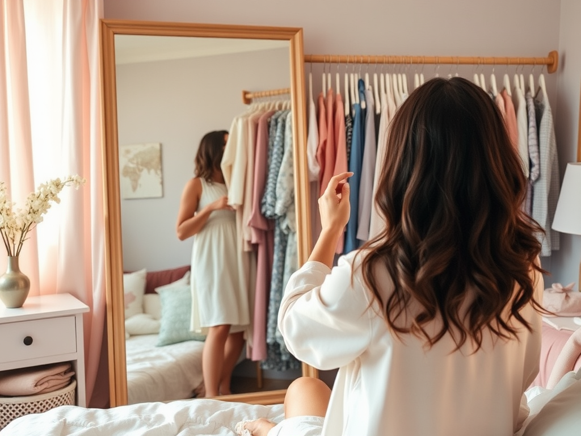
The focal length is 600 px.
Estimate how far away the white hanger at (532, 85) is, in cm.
309.0
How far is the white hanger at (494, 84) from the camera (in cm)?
301.8
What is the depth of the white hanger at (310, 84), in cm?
291.6
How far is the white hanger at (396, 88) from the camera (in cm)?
299.2
